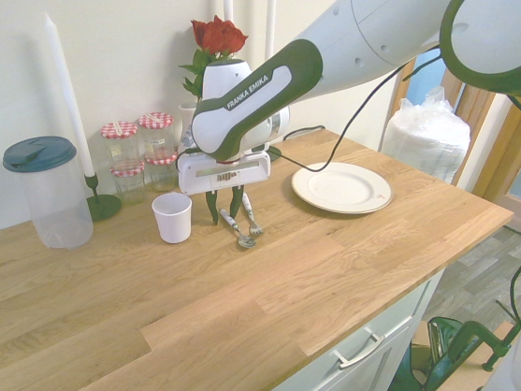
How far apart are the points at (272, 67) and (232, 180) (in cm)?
33.7
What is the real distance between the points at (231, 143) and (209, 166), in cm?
18.9
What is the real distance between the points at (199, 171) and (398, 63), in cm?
41.5
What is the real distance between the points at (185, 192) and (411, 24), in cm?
48.8
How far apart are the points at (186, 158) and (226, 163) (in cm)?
8.1
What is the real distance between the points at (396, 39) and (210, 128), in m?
0.269
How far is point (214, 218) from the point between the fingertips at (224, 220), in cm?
3.5
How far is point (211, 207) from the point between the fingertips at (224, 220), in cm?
6.2
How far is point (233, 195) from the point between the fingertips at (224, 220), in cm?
6.7
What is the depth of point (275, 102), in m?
0.477
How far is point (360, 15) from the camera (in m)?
0.402
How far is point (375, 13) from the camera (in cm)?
38.5
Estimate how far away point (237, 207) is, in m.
0.835
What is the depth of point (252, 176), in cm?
79.2
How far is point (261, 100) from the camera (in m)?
0.489
